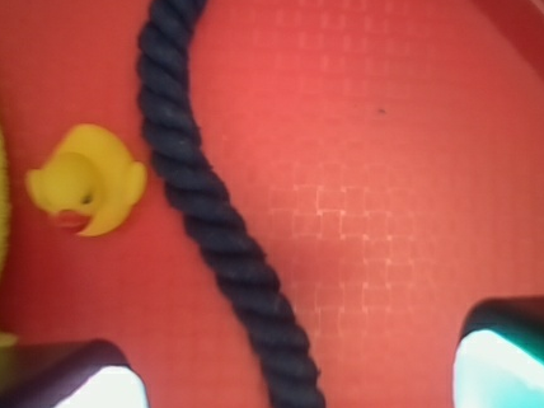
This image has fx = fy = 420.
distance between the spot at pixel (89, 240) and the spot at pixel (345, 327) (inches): 3.5
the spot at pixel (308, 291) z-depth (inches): 5.6
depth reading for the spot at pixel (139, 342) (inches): 5.5
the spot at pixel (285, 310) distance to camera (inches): 5.1
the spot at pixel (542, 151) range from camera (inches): 5.7
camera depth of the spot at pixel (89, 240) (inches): 5.5
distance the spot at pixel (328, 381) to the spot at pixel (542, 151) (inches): 4.5
